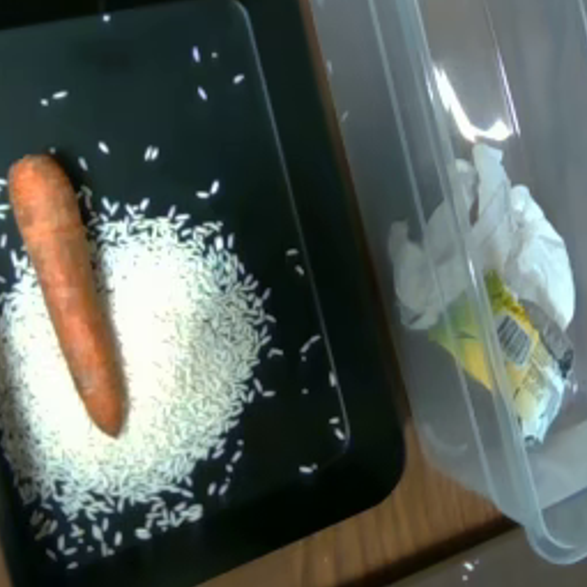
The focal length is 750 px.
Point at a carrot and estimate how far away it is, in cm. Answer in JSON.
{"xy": [42, 194], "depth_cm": 31.9}
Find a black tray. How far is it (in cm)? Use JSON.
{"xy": [88, 33], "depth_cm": 35.5}
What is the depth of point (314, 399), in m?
0.390
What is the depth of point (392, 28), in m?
0.319
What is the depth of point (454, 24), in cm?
43.0
